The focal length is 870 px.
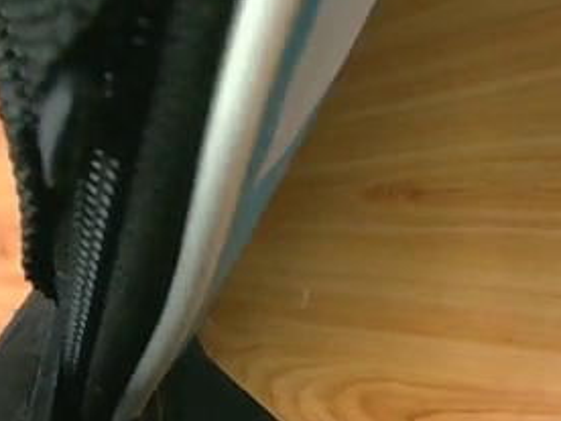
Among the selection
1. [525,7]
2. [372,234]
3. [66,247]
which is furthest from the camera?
[372,234]

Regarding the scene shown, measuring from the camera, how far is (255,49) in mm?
73

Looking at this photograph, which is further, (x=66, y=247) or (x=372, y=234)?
(x=372, y=234)

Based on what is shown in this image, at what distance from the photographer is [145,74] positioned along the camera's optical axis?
3.01 inches

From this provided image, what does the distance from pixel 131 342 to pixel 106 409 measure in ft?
0.039

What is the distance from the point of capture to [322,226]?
29.7 centimetres

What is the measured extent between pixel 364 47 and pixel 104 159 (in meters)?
0.200

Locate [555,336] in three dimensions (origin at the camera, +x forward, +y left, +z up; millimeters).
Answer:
(230, -65, -31)

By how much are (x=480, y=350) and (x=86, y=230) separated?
17.8 cm

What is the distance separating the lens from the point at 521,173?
234 millimetres

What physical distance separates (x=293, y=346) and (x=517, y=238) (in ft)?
0.337

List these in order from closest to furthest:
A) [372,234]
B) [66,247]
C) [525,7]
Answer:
[66,247] → [525,7] → [372,234]

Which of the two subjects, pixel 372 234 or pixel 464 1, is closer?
pixel 464 1

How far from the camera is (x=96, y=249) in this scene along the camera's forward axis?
0.291ft

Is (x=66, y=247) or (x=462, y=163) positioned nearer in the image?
(x=66, y=247)

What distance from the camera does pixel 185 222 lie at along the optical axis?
8.4 centimetres

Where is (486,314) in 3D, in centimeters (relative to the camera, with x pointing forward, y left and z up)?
(24.6, -5.3, -2.7)

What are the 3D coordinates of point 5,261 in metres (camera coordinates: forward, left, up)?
(0.553, 0.181, -0.034)

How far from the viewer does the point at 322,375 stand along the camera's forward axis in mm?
303

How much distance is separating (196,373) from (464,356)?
16.3 cm

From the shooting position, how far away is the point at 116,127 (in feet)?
0.265

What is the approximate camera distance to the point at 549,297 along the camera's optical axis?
0.230 m
